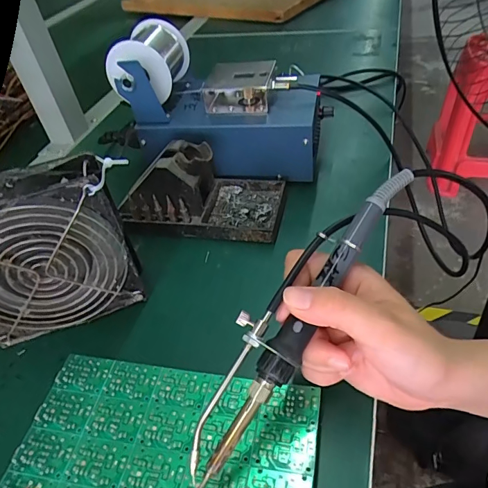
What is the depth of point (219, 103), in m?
0.382
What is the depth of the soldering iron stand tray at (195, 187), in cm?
39.5
